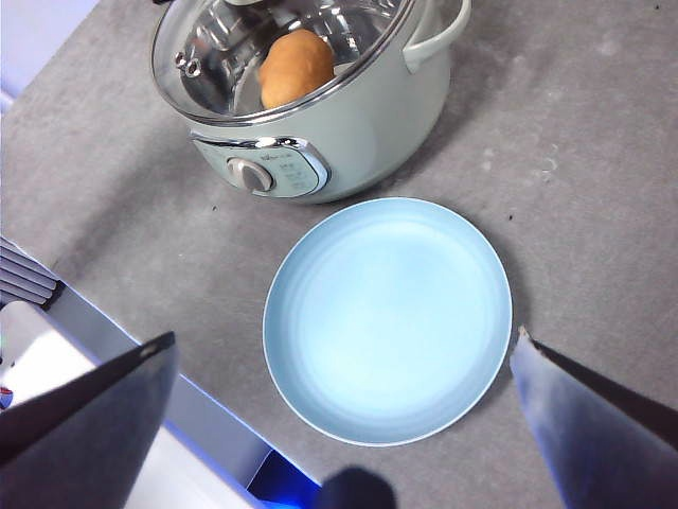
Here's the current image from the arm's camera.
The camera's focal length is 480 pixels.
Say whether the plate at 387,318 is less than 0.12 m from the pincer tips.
no
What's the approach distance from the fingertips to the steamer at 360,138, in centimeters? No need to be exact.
27 cm
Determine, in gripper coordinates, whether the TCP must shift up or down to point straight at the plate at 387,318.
down
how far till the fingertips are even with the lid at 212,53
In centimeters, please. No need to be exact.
35 cm
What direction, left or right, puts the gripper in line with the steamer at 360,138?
right
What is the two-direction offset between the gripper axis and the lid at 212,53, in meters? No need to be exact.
left: 0.12 m, then up: 0.08 m
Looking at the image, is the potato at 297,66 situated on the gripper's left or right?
left
